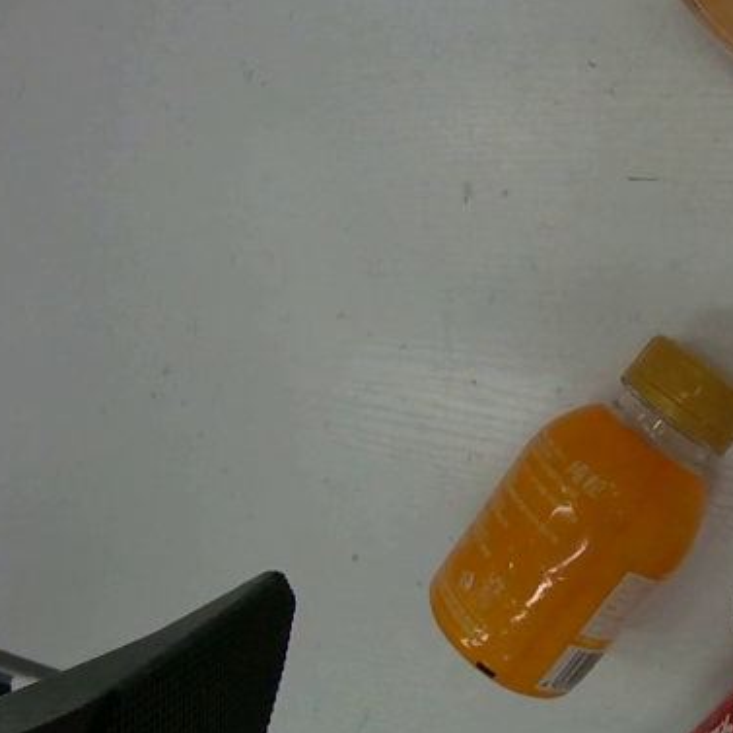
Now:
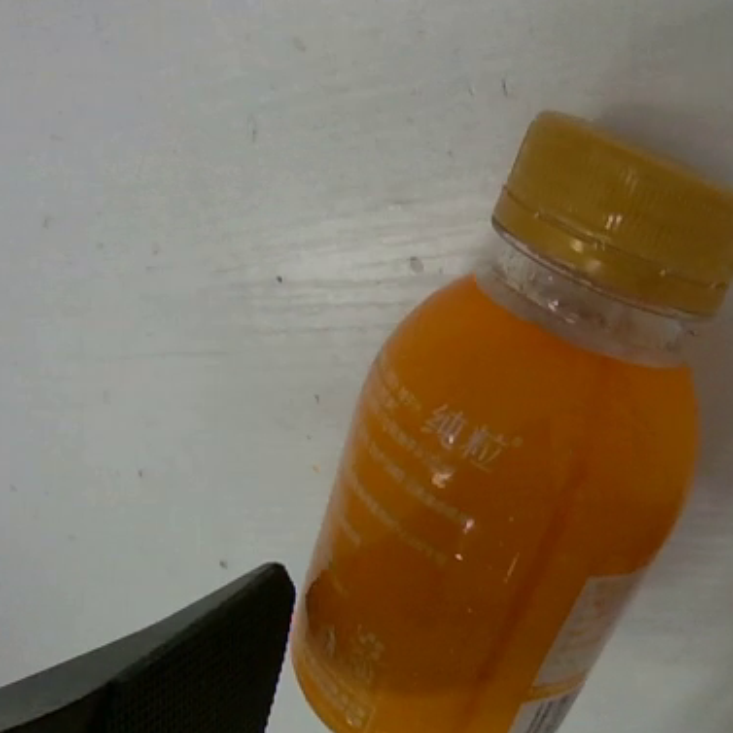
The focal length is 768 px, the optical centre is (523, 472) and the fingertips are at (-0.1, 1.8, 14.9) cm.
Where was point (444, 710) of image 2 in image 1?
[524, 634]
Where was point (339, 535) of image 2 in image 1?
[493, 520]
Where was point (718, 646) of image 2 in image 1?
[682, 684]
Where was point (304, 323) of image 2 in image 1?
[479, 410]
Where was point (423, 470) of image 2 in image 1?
[559, 491]
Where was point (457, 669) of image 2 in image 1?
[542, 609]
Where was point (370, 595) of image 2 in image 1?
[505, 556]
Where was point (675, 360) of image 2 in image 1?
[698, 472]
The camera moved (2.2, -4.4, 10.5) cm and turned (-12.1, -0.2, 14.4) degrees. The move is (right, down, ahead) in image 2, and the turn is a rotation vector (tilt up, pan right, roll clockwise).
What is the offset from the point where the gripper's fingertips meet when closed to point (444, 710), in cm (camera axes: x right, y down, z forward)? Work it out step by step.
In image 1: (524, 634)
Lens distortion: small
Without the rotation = (524, 634) rotated by (12.1, 0.2, -14.4) degrees = (546, 466)
Disparity in y = 466 - 710 = -244 px
Pixels from centre = 466 - 472 = -6 px
Depth = (focal length * move down - pixels from centre * move ahead) / disparity = (768 * (-4.4) - (-6) * 10.5) / (-244) = (-3379.2 - (-63)) / (-244) = -3316.2 / (-244) = 13.6 cm
Right of the camera = (x - centre x) * depth / focal length = (444 - 523) * 13.6 / 768 = -1.4 cm
Down from the camera = (y - centre y) * depth / focal length = (710 - 472) * 13.6 / 768 = 4.2 cm
Offset = (right, down, depth) - fingertips = (-1.4, 4.2, 13.6) - (-0.1, 1.8, 14.9) = (-1.3, 2.4, -1.3) cm
Would the fingertips close on that exact spot? maybe
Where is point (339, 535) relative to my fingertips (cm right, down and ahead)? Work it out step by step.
In image 1: (493, 520)
Lens distortion: small
Without the rotation = (493, 520) rotated by (12.1, 0.2, -14.4) degrees = (488, 364)
Disparity in y = 364 - 535 = -171 px
Pixels from centre = 364 - 472 = -108 px
Depth = (focal length * move down - pixels from centre * move ahead) / disparity = (768 * (-4.4) - (-108) * 10.5) / (-171) = (-3379.2 - (-1134)) / (-171) = -2245.2 / (-171) = 13.1 cm
Right of the camera = (x - centre x) * depth / focal length = (339 - 523) * 13.1 / 768 = -3.1 cm
Down from the camera = (y - centre y) * depth / focal length = (535 - 472) * 13.1 / 768 = 1.1 cm
Offset = (right, down, depth) - fingertips = (-3.1, 1.1, 13.1) - (-0.1, 1.8, 14.9) = (-3.0, -0.7, -1.8) cm
Would the fingertips close on that exact spot? maybe
